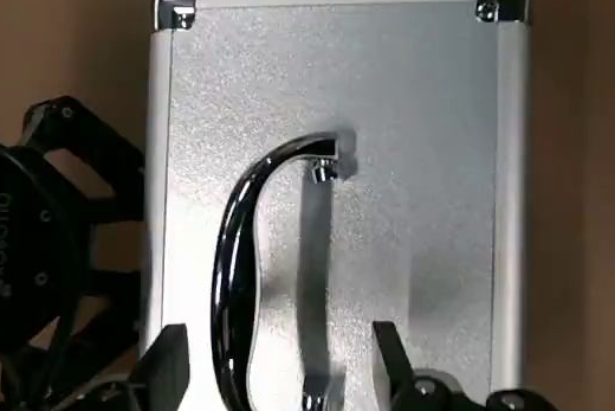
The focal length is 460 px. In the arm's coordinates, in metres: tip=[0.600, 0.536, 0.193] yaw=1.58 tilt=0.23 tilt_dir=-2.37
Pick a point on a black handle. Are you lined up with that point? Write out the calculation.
Black handle: at (235, 291)
Where the gripper would land: (296, 318)
Offset right in the picture ≈ -0.018 m
Offset up in the picture ≈ 0.014 m
Picture right, in the arm's axes = (cos(yaw), sin(yaw)) = (cos(1.58), sin(1.58)) = (-0.009, 1.000)
Picture up, in the arm's axes = (-sin(yaw), cos(yaw)) = (-1.000, -0.009)
Move = offset right * picture right + offset up * picture up = -0.018 * (-0.009, 1.000) + 0.014 * (-1.000, -0.009) = (-0.014, -0.018) m
Target = tip + move = (0.600, 0.536) + (-0.014, -0.018) = (0.586, 0.518) m
Length of the move = sqrt((-0.014)^2 + (-0.018)^2) = 0.023 m
Lined up (within 0.02 m)? 0.023 >= 0.02, so no
